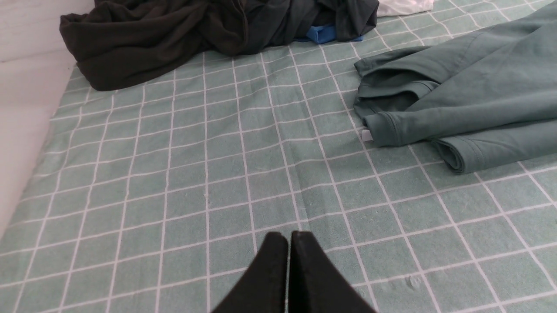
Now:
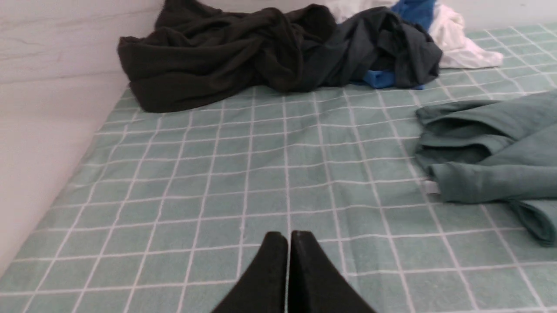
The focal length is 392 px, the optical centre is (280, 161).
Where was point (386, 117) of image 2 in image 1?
[329, 72]
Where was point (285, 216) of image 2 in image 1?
[244, 178]
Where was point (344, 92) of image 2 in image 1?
[290, 50]
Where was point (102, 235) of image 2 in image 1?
[77, 219]
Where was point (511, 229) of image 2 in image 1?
[433, 163]
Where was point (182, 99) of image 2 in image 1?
[131, 75]
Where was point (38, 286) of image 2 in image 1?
[26, 275]
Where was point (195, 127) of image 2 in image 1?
[149, 102]
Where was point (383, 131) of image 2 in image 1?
[326, 87]
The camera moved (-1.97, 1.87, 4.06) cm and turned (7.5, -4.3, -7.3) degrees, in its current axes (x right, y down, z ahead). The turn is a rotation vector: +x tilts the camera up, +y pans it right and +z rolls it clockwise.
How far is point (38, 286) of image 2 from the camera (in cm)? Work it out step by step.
Match in image 1: (26, 275)
Lens distortion: small
Without the rotation = (26, 275) rotated by (-7.5, 4.3, 7.3) degrees = (41, 294)
Disparity in y = 294 - 286 = 8 px, too small to triangulate
Depth ≈ 37.2 cm
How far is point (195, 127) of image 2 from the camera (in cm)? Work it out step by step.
Match in image 1: (149, 102)
Lens distortion: small
Without the rotation = (149, 102) rotated by (-7.5, 4.3, 7.3) degrees = (187, 141)
Disparity in y = 141 - 127 = 14 px
Pixels from centre = 141 - 161 = -20 px
Depth = (focal length · move down - pixels from centre · move ahead) / disparity = (392 · 1.87 - (-20) · 4.06) / 14 = (733.04 - (-81.2)) / 14 = 814.24 / 14 = 58.2 cm
